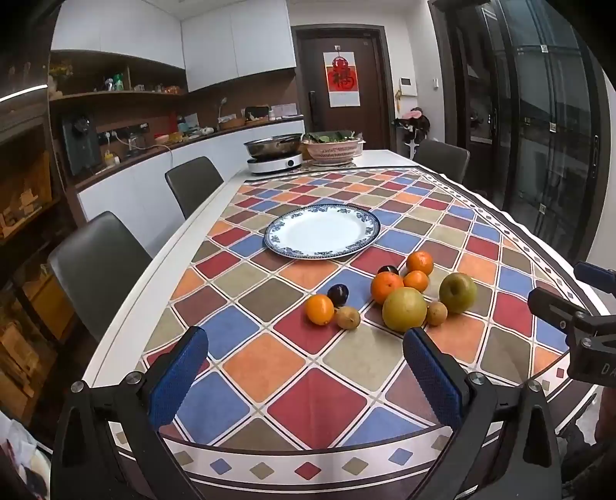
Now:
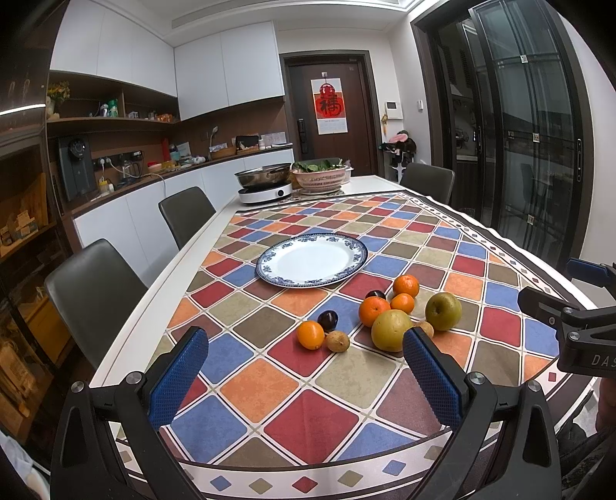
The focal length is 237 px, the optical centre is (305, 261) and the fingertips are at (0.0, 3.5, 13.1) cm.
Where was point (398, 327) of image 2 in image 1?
[410, 307]
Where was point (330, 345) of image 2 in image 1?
[339, 321]
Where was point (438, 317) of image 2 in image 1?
[453, 298]
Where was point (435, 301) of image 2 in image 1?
[450, 281]
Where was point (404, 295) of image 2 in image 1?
[418, 272]
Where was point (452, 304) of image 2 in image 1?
[467, 286]
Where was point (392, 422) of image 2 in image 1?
[401, 407]
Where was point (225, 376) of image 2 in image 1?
[229, 351]
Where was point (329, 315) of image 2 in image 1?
[340, 290]
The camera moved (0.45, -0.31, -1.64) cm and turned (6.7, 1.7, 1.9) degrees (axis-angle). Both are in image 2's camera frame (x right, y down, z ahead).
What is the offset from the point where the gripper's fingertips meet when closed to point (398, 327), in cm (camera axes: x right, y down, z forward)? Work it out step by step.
In image 1: (410, 307)
Lens distortion: too large to triangulate
Estimated depth ≈ 23.6 cm
Right of the camera ≈ 10.1 cm
Down from the camera ≈ 7.2 cm
From the fingertips = (right, down, depth) - fingertips = (10.1, 7.2, 23.6) - (0.0, 3.5, 13.1) = (10.1, 3.7, 10.5) cm
Between the fingers? no
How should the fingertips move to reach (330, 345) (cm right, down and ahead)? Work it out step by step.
In image 1: (339, 321)
Lens distortion: small
Without the rotation = (339, 321) rotated by (-6.7, -1.7, -1.9) degrees = (335, 350)
Parallax in x = 335 - 330 = 5 px, too small to triangulate
Estimated depth ≈ 26.0 cm
Right of the camera ≈ 2.8 cm
Down from the camera ≈ 9.7 cm
From the fingertips = (right, down, depth) - fingertips = (2.8, 9.7, 26.0) - (0.0, 3.5, 13.1) = (2.8, 6.2, 12.9) cm
Between the fingers? no
